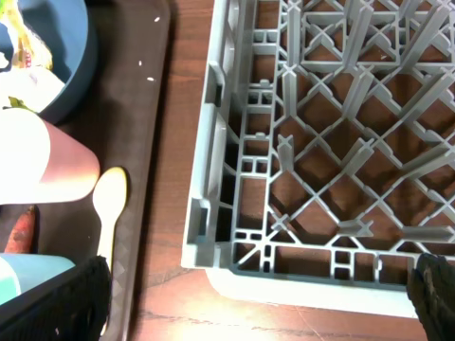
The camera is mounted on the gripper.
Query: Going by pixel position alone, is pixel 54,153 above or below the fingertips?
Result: above
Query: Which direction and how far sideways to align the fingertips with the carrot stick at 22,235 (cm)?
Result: 22.5 left
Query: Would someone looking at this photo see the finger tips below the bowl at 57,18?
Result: yes
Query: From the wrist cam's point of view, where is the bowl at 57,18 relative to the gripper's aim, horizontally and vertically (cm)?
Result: 23.0 left; 8.4 up
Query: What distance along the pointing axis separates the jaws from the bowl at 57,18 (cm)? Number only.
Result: 31.7
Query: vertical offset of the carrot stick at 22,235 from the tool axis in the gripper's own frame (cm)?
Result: 10.8 down
